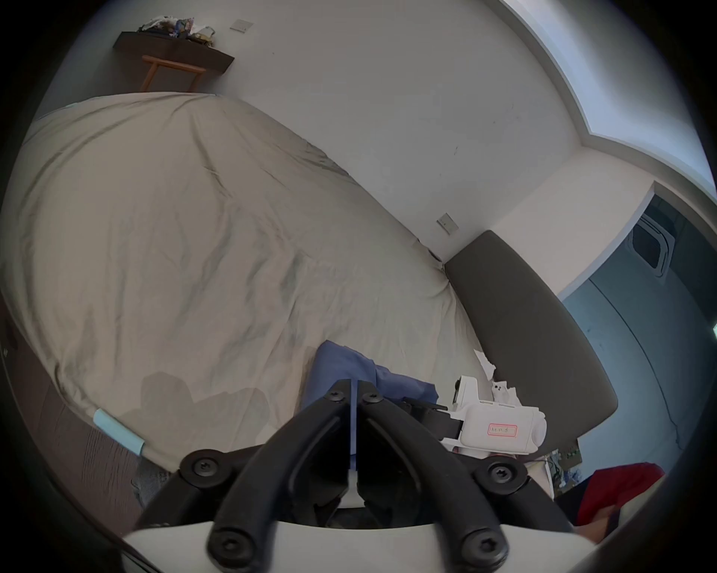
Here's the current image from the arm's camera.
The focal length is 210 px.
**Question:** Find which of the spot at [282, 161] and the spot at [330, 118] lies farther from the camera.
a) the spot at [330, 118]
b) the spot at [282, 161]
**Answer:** a

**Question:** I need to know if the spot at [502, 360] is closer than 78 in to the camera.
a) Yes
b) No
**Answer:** a

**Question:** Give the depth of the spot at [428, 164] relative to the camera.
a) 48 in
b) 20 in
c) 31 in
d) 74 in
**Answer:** a

